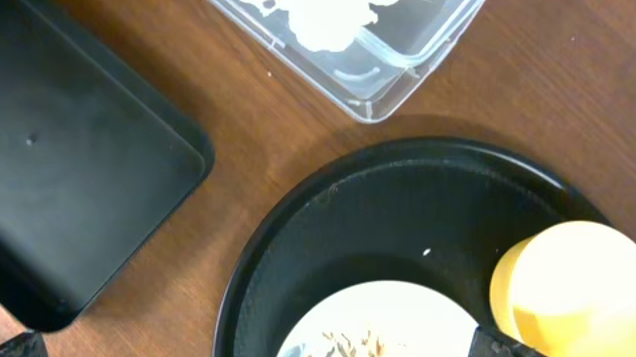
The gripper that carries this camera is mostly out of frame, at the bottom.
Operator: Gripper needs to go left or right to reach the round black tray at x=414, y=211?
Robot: Right
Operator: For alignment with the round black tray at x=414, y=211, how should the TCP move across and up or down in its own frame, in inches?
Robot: Right 5.0 inches and down 3.8 inches
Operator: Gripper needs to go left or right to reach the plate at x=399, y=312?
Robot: Right
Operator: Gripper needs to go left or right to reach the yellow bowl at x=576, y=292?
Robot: Right
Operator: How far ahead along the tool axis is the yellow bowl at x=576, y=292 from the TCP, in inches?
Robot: About 8.4 inches
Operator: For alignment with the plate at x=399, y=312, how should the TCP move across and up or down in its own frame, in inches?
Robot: Right 4.3 inches and down 6.3 inches
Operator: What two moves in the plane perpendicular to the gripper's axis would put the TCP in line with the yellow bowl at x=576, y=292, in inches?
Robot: Right 10.2 inches and down 6.0 inches
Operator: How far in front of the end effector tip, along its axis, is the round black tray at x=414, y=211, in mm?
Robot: About 253 millimetres
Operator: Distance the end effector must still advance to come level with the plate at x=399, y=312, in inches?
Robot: About 7.9 inches
